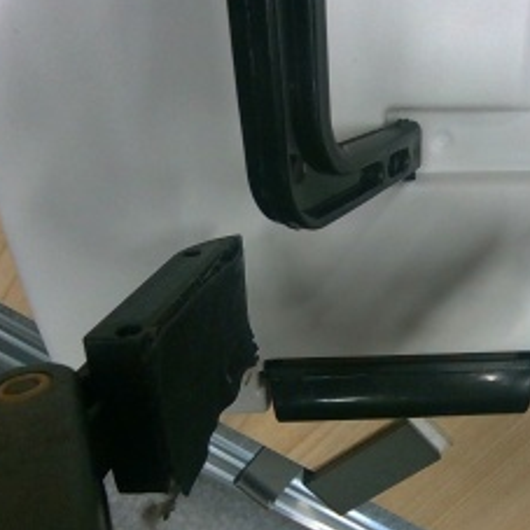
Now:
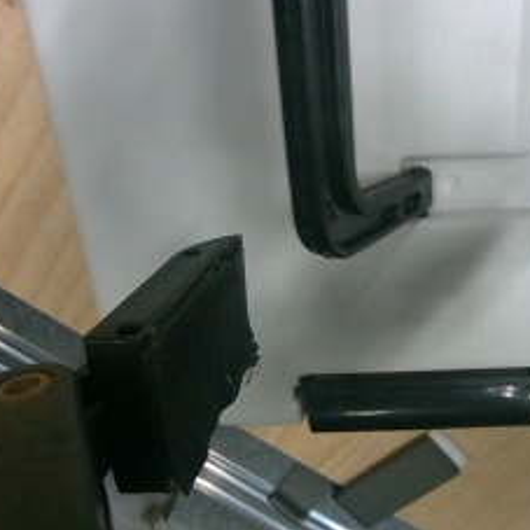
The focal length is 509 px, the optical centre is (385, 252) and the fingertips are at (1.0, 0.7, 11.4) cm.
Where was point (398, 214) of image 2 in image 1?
[381, 175]
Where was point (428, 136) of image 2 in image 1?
[417, 83]
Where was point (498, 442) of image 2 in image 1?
[482, 425]
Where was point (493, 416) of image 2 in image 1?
[483, 404]
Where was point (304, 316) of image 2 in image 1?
[267, 295]
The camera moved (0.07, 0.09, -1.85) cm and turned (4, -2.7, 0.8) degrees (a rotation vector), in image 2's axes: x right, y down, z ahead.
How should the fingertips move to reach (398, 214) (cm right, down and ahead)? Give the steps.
Same point in image 1: (381, 175)
Lens distortion: small
Corrected for the turn = (381, 175) rotated by (-4, 2.7, -0.8) degrees = (404, 211)
Disparity in x = 404 − 398 = 6 px, too small to triangulate
Estimated depth ≈ 11.0 cm
Right of the camera = (x − centre x) × depth / focal length = (398 − 385) × 11.0 / 509 = 0.3 cm
Down from the camera = (y − centre y) × depth / focal length = (214 − 252) × 11.0 / 509 = -0.8 cm
From the fingertips = (right, down, depth) − fingertips = (0.3, -0.8, 11.0) − (1.0, 0.7, 11.4) = (-0.7, -1.5, -0.4) cm
Between the fingers? maybe
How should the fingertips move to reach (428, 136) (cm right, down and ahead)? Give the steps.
Same point in image 1: (417, 83)
Lens distortion: small
Corrected for the turn = (417, 83) rotated by (-4, 2.7, -0.8) degrees = (438, 120)
Disparity in y = 120 − 136 = -16 px
Pixels from centre = 120 − 252 = -132 px
Depth = (focal length × move down − pixels from centre × move ahead) / disparity = (509 × 0.09 − (-132) × (-1.85)) / (-16) = (45.81 − 244.2) / (-16) = -198.39 / (-16) = 12.4 cm
Right of the camera = (x − centre x) × depth / focal length = (428 − 385) × 12.4 / 509 = 1.0 cm
Down from the camera = (y − centre y) × depth / focal length = (136 − 252) × 12.4 / 509 = -2.8 cm
From the fingertips = (right, down, depth) − fingertips = (1.0, -2.8, 12.4) − (1.0, 0.7, 11.4) = (0.0, -3.5, 1.0) cm
Between the fingers? no
